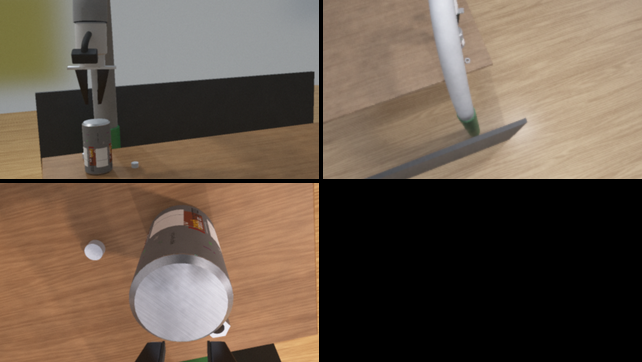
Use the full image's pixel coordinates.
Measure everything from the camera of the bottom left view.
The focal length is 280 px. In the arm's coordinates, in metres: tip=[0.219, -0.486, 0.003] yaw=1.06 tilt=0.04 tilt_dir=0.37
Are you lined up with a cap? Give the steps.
Cap: pixel (94, 250)
Spot straight below the gripper: (185, 298)
Offset right in the image: about -0.088 m
Offset up in the image: about -0.013 m, ignoring height (the point only appears above the landing spot because of the viewpoint)
Image right, in the arm's axes = (cos(yaw), sin(yaw)) = (cos(1.06), sin(1.06)) = (0.489, 0.872)
Image up, in the arm's axes = (-sin(yaw), cos(yaw)) = (-0.872, 0.489)
Move = offset right * image right + offset up * image up = -0.088 * (0.489, 0.872) + (-0.013) * (-0.872, 0.489) = (-0.032, -0.083) m
Goal = tip + move = (0.219, -0.486) + (-0.032, -0.083) = (0.187, -0.569) m
Length of the move = sqrt((-0.032)^2 + (-0.083)^2) = 0.089 m
Lined up (within 0.02 m)? 0.089 >= 0.02, so no
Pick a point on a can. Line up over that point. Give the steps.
Can: pixel (181, 277)
Spot straight below the gripper: (185, 298)
Offset right in the image: about -0.002 m
Offset up in the image: about 0.015 m
Image right, in the arm's axes = (cos(yaw), sin(yaw)) = (cos(1.06), sin(1.06)) = (0.489, 0.872)
Image up, in the arm's axes = (-sin(yaw), cos(yaw)) = (-0.872, 0.489)
Move = offset right * image right + offset up * image up = -0.002 * (0.489, 0.872) + 0.015 * (-0.872, 0.489) = (-0.014, 0.006) m
Goal = tip + move = (0.219, -0.486) + (-0.014, 0.006) = (0.205, -0.480) m
Length of the move = sqrt((-0.014)^2 + 0.006^2) = 0.015 m
Lined up before moving (within 0.02 m)? 0.015 < 0.02, so yes
